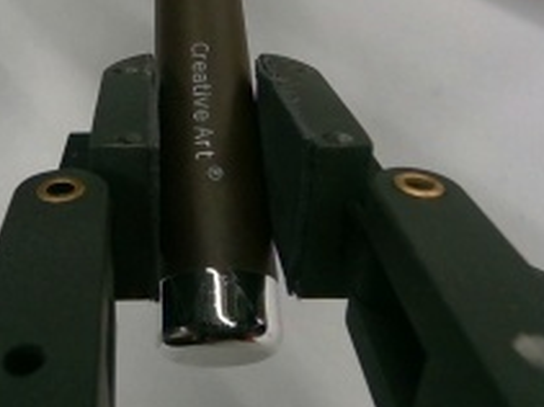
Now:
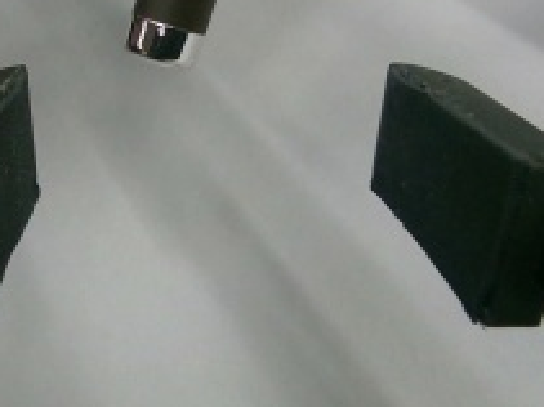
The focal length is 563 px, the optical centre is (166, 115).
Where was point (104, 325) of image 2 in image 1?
hidden
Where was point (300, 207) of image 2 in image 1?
hidden
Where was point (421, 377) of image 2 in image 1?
hidden
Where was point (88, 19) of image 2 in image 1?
out of view
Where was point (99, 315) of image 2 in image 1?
hidden
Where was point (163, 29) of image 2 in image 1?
moved
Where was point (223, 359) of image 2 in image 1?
hidden
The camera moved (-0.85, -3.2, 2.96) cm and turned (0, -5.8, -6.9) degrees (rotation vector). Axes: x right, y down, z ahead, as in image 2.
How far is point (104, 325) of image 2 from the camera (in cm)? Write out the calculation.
Match in image 1: hidden, so can't triangulate
Estimated depth ≈ 15.8 cm
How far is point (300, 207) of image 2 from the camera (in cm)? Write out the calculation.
Match in image 1: hidden, so can't triangulate
Estimated depth ≈ 16.9 cm
